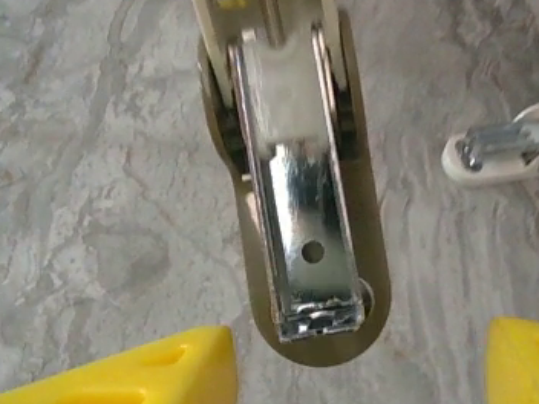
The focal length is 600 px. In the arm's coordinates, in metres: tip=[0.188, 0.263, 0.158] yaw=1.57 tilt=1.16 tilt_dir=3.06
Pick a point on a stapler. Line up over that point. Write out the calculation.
Stapler: pixel (299, 218)
Where the gripper would land: below the picture
Offset right in the picture ≈ -0.010 m
Offset up in the picture ≈ 0.024 m
Picture right, in the arm's axes = (cos(yaw), sin(yaw)) = (cos(1.57), sin(1.57)) = (0.001, 1.000)
Picture up, in the arm's axes = (-sin(yaw), cos(yaw)) = (-1.000, 0.001)
Move = offset right × picture right + offset up × picture up = -0.010 × (0.001, 1.000) + 0.024 × (-1.000, 0.001) = (-0.024, -0.010) m
Goal = tip + move = (0.188, 0.263) + (-0.024, -0.010) = (0.164, 0.253) m
Length of the move = √((-0.024)² + (-0.010)²) = 0.026 m
Lined up before moving (within 0.02 m)? 0.026 ≥ 0.02, so no
